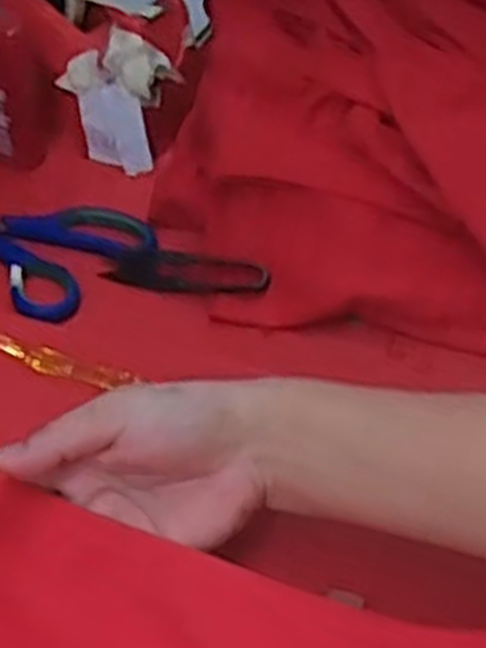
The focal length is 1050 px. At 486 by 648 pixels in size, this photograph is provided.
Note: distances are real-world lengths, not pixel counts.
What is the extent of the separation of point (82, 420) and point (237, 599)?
9.9 cm

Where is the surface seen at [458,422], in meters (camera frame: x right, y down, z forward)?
(0.087, 0.040, 0.421)

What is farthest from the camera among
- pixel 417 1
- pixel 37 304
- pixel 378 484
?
pixel 417 1

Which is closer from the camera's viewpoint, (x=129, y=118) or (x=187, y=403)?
(x=187, y=403)

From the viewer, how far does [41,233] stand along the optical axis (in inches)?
25.10

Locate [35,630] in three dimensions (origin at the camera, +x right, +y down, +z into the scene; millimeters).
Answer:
(-87, 128, 424)

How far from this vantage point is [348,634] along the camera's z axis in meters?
0.426

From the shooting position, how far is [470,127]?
595 millimetres

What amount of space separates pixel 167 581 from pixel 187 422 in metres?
0.068

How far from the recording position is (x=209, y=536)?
0.447 m

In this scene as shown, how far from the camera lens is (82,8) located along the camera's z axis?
0.699 m

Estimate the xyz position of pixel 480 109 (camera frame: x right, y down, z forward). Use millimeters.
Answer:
(131, -118, 598)

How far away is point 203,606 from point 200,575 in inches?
0.54

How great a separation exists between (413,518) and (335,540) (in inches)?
2.22

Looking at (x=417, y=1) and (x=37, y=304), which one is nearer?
(x=37, y=304)

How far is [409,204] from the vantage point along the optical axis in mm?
595

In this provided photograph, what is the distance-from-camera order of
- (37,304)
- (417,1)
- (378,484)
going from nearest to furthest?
(378,484), (37,304), (417,1)

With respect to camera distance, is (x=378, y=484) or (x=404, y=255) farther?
(x=404, y=255)

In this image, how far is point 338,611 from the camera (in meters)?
0.434

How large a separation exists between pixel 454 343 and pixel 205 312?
140 millimetres

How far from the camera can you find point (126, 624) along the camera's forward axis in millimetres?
425

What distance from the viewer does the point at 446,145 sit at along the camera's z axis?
59.5cm

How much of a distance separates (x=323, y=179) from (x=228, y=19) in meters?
0.127
